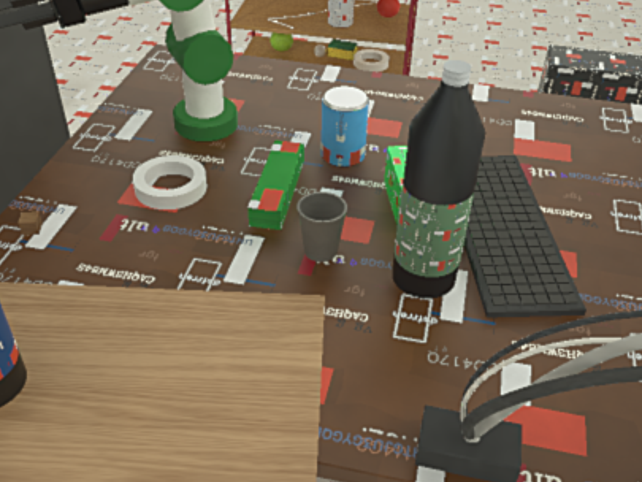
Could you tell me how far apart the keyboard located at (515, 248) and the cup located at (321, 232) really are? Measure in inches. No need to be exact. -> Approximately 11 inches.
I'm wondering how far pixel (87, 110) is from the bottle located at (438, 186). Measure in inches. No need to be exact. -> Approximately 76 inches.
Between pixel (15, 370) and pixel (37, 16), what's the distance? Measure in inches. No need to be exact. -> Approximately 20 inches.
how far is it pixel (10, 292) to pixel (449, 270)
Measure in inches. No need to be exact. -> Approximately 23 inches.
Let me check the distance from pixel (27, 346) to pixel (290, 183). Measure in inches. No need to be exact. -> Approximately 17 inches.
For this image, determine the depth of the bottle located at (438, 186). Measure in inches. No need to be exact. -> Approximately 33 inches.
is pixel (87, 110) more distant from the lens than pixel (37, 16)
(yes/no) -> Yes.
